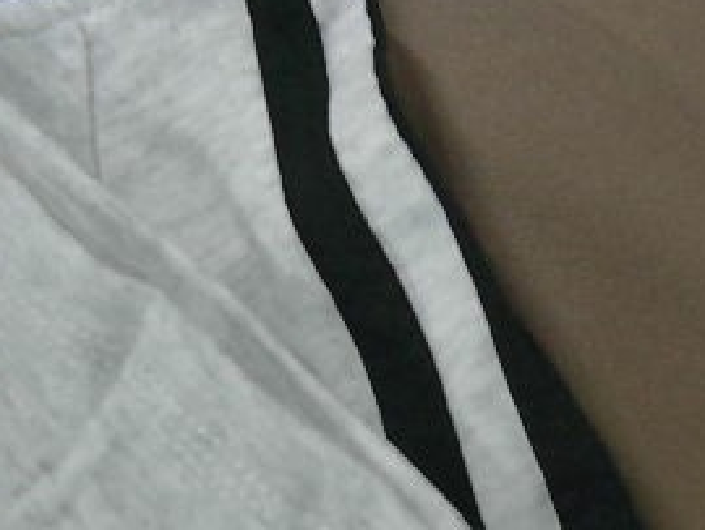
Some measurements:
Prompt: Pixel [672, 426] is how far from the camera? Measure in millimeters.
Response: 193

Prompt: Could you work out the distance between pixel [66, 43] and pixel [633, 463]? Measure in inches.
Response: 4.8

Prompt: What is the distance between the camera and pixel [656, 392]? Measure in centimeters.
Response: 19.4

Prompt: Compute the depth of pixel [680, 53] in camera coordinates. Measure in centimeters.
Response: 19.7

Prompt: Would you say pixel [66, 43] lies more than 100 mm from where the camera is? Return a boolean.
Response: true

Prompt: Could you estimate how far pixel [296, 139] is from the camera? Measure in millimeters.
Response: 207

